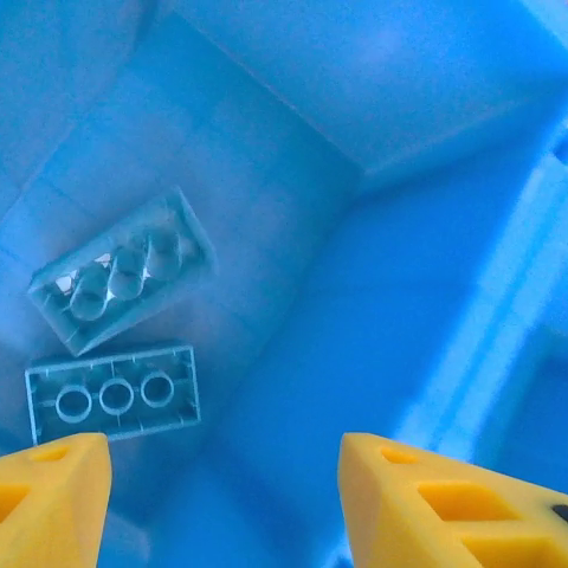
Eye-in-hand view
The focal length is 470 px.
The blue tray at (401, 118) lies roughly 16.1 cm from the fingertips.
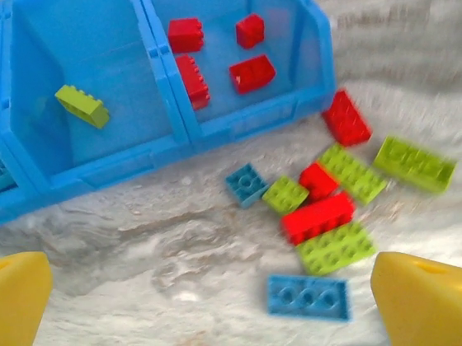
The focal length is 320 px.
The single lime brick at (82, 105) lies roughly 33.2 cm from the fingertips.
